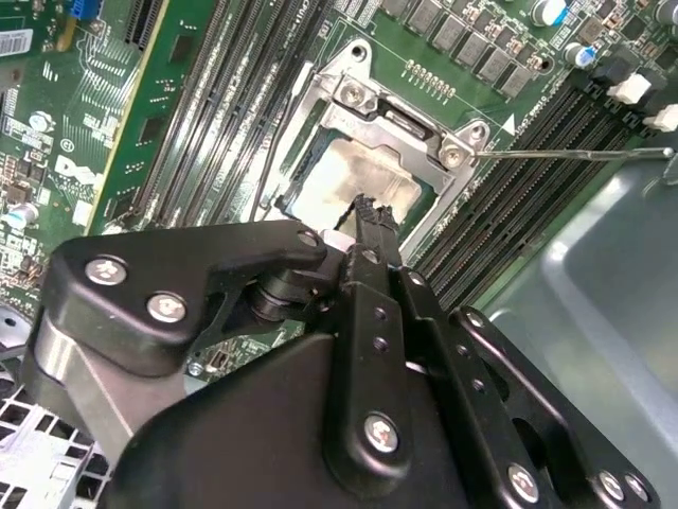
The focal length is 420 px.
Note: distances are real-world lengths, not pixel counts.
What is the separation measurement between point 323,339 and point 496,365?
0.048m

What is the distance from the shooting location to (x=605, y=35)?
0.148 m

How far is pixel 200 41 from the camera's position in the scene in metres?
0.142

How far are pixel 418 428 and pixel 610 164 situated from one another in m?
0.156

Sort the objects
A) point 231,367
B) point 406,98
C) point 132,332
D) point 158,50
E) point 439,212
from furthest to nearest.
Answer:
1. point 231,367
2. point 439,212
3. point 406,98
4. point 158,50
5. point 132,332

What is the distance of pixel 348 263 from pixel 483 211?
92 millimetres

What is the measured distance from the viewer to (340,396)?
0.068 m

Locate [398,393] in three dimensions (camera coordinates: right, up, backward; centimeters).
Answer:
(1.1, -2.4, -7.3)

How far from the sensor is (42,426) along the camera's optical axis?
235 millimetres

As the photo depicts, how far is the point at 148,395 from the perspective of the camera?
0.215ft

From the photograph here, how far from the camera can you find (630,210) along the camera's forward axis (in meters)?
0.169

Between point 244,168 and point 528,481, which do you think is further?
point 244,168

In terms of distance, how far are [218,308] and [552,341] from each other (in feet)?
0.459

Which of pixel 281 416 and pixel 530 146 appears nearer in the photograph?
pixel 281 416

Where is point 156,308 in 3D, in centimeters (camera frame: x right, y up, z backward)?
(-2.9, -0.9, -6.8)

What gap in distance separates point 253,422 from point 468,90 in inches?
5.61

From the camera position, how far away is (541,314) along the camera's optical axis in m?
0.182

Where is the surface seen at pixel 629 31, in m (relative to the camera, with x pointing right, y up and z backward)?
(0.104, 0.079, -0.148)

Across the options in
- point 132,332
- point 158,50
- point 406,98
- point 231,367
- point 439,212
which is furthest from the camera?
point 231,367

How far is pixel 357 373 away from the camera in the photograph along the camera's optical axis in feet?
0.236

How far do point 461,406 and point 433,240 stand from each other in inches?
4.74

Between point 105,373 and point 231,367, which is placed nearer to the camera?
point 105,373

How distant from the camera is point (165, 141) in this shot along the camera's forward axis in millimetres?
161
